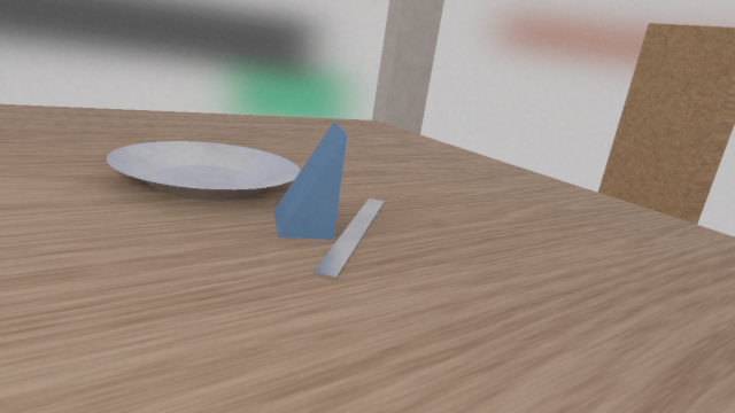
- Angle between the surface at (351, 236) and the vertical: 89 deg
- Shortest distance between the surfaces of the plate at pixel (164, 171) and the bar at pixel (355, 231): 0.065 m
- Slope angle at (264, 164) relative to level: 26 deg
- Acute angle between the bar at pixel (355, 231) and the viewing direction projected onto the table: 9 deg
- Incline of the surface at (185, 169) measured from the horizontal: 2 deg
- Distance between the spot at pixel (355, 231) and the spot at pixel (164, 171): 0.201 m
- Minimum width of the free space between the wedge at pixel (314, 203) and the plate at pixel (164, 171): 0.011 m
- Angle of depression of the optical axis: 17 deg
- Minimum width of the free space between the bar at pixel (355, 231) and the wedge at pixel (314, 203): 0.004 m
